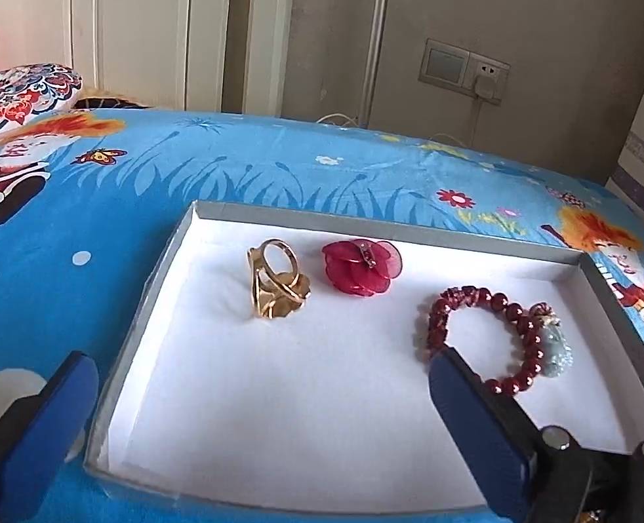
(1) Of the two, the point at (469,487) and the point at (550,378), which one is farther back? Tell me briefly.
Solution: The point at (550,378) is further away.
(2) From this vantage point, how far off is the point at (18,43), in meters? Roughly is fine. Tell me briefly.
Solution: Roughly 0.70 metres from the viewpoint.
(3) Looking at this photo, what's the depth of the point at (498,522), in meters? Roughly is fine. Tell me briefly.
Solution: I'd estimate 0.14 metres.
(4) Which is farther out, the point at (396,116) or the point at (420,310)? Tell me briefly.
Solution: Looks like the point at (396,116).
(5) From the camera, how far is the point at (378,147), in meters? Roughly is fine. Tell me briefly.
Solution: Its depth is about 0.42 metres.
(6) Say how far the point at (18,43) is from the point at (469,487). Answer in meters. Roughly is fine. Tell me briefly.
Solution: 1.20 metres or so.
(7) Distance between the point at (378,147) and the point at (396,116) please
Answer in meters. Roughly is fine. Tell me briefly.
Solution: About 0.39 metres, straight-line.
